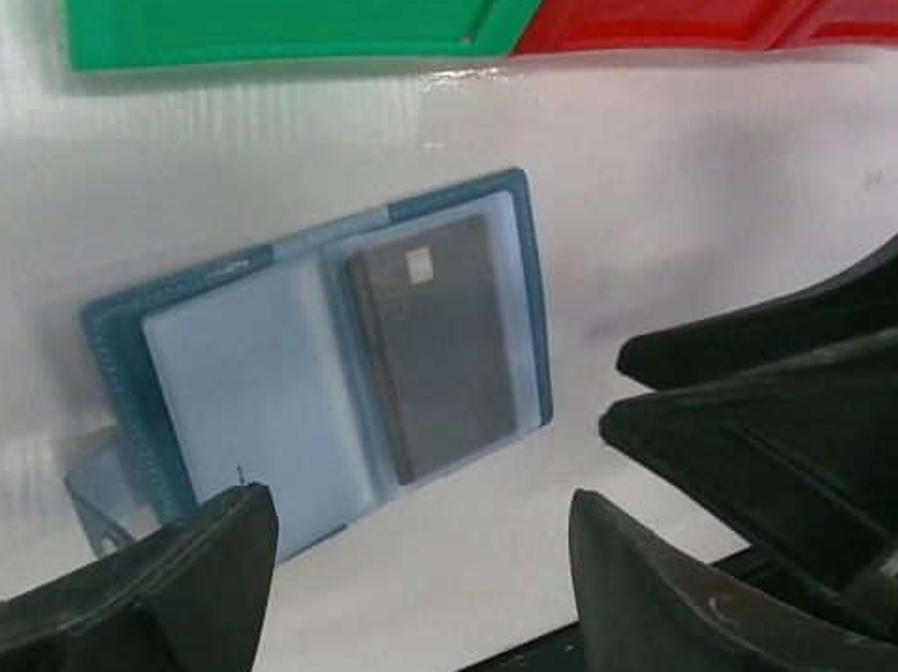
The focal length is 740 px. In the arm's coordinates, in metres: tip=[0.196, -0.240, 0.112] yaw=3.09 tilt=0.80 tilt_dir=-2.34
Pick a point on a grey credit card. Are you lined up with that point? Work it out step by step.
Grey credit card: pixel (437, 351)
Where the gripper would land if lowered straight down: (262, 391)
Error right in the image: about 0.064 m
Error up in the image: about 0.004 m
Image right, in the arm's axes = (cos(yaw), sin(yaw)) = (cos(3.09), sin(3.09)) = (-0.999, 0.052)
Image up, in the arm's axes = (-sin(yaw), cos(yaw)) = (-0.052, -0.999)
Move = error right * image right + error up * image up = 0.064 * (-0.999, 0.052) + 0.004 * (-0.052, -0.999) = (-0.064, -0.001) m
New position = tip + move = (0.196, -0.240) + (-0.064, -0.001) = (0.132, -0.241) m
Length of the move = sqrt((-0.064)^2 + (-0.001)^2) = 0.064 m
Lined up (within 0.02 m)? 0.064 >= 0.02, so no
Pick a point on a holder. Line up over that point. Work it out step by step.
Holder: pixel (322, 381)
Where the gripper would land if lowered straight down: (262, 391)
Error right in the image: about 0.021 m
Error up in the image: about 0.000 m
Image right, in the arm's axes = (cos(yaw), sin(yaw)) = (cos(3.09), sin(3.09)) = (-0.999, 0.052)
Image up, in the arm's axes = (-sin(yaw), cos(yaw)) = (-0.052, -0.999)
Move = error right * image right + error up * image up = 0.021 * (-0.999, 0.052) + 0.000 * (-0.052, -0.999) = (-0.021, 0.001) m
New position = tip + move = (0.196, -0.240) + (-0.021, 0.001) = (0.175, -0.239) m
Length of the move = sqrt((-0.021)^2 + 0.001^2) = 0.021 m
Lined up before the move (within 0.02 m)? 0.021 >= 0.02, so no
